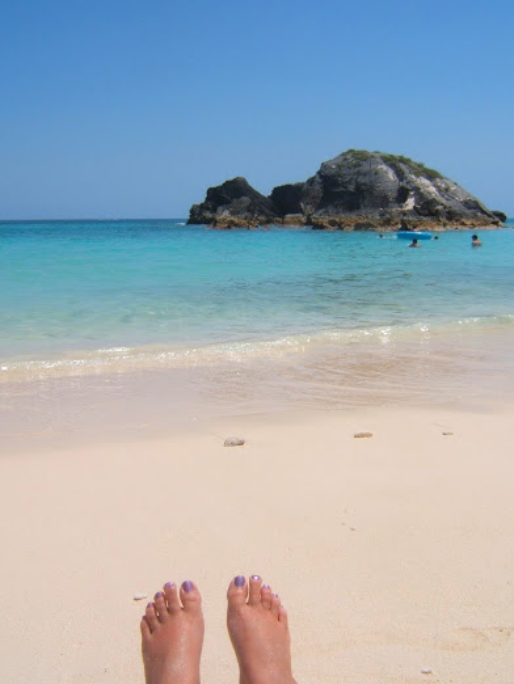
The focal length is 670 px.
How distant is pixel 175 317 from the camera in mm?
9805

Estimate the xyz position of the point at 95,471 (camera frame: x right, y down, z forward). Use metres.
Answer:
(-0.90, 0.71, 3.76)

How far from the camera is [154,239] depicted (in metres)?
43.0

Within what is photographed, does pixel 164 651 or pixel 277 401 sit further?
pixel 277 401

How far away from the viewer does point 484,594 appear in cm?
248

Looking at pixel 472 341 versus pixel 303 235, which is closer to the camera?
pixel 472 341

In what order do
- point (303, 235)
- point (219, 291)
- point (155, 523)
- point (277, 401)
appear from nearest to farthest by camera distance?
point (155, 523), point (277, 401), point (219, 291), point (303, 235)

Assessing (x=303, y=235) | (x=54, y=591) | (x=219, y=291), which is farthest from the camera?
(x=303, y=235)

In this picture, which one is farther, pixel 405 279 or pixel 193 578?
pixel 405 279

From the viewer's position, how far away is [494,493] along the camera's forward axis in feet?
11.1

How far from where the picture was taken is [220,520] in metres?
3.09

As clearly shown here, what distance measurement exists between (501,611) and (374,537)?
0.64 m

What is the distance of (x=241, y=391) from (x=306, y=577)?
3173mm

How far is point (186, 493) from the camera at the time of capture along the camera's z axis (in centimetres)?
343

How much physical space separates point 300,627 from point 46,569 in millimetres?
1035

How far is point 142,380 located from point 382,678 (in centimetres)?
430

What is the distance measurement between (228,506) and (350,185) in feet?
194

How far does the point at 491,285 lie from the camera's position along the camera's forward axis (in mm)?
15520

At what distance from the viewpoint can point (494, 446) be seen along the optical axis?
4.16 metres

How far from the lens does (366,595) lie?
2476 millimetres

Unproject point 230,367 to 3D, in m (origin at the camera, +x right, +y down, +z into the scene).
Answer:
(-0.26, 0.25, 6.64)

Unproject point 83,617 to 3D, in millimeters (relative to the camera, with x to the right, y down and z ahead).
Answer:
(-598, 949, 2355)

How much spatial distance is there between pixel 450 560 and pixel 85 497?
5.74 ft
